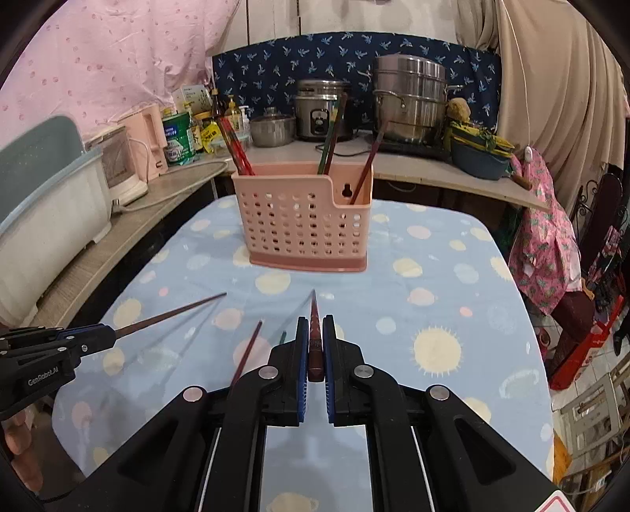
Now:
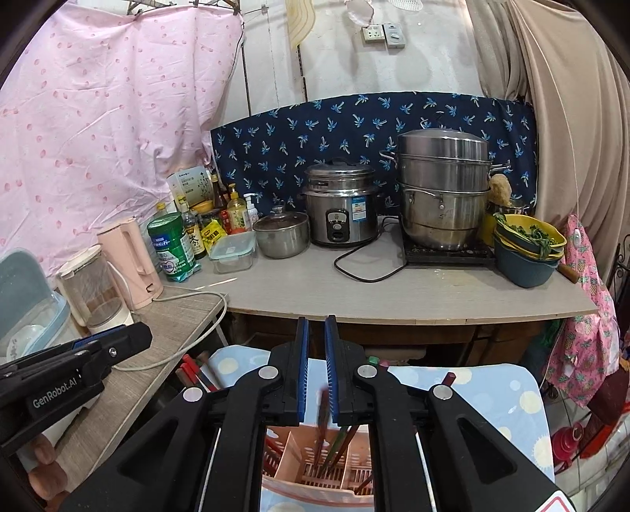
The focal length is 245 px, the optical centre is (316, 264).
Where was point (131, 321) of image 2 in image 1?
[141, 186]
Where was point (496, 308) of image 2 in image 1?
[449, 179]
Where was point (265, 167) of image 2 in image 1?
[259, 85]
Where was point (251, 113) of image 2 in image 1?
[250, 43]
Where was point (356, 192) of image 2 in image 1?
[337, 97]
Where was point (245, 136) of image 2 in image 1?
[244, 61]
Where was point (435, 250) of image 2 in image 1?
[399, 142]
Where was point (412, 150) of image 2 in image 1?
[383, 66]
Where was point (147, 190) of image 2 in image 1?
[158, 97]
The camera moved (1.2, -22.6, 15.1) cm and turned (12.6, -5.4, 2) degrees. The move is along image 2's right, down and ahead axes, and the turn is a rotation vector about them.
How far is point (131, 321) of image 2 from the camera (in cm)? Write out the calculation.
In image 1: (141, 186)
Lens distortion: too large to triangulate
Depth by eye ≈ 45.7 cm
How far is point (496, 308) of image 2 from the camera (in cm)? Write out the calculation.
In image 1: (449, 179)
Lens distortion: too large to triangulate
Depth by eye ≈ 44.5 cm
